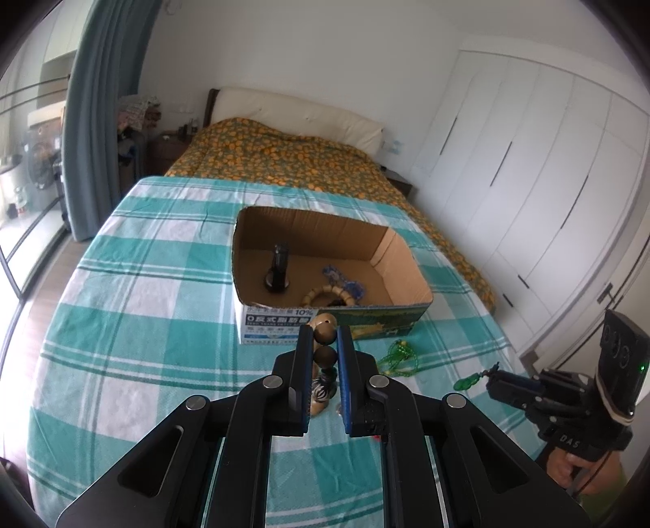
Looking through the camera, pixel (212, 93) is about 1.664 m away.
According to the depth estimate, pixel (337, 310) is 0.291 m from the camera.
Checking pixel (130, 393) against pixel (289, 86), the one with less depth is pixel (130, 393).
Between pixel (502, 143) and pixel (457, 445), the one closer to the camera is pixel (457, 445).
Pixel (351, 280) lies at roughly 0.467 m from the camera.
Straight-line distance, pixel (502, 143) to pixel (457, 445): 2.488 m.
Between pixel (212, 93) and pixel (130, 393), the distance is 2.372 m.
